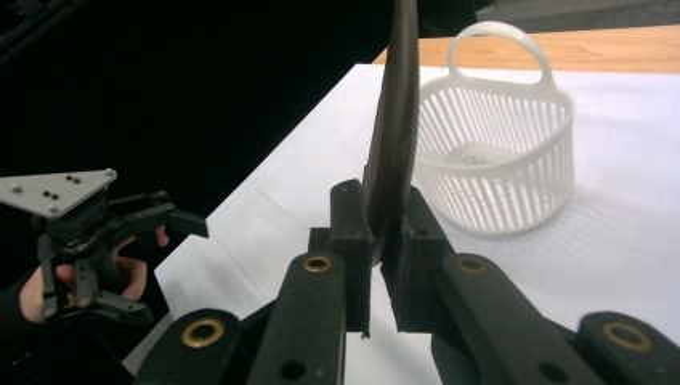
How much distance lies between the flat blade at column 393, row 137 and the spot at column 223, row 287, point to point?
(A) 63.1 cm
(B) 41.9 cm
B
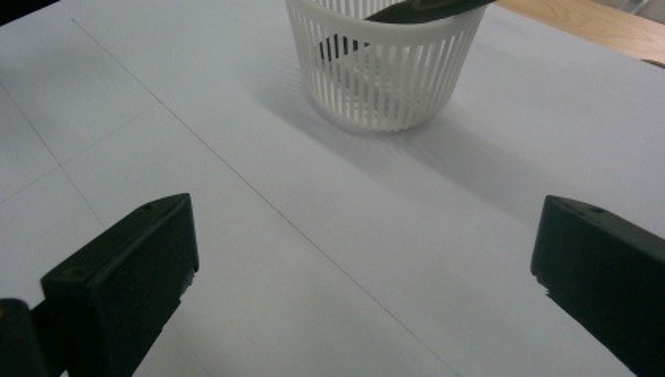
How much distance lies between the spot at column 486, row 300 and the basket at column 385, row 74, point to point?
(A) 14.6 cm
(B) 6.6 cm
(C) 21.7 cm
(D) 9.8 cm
A
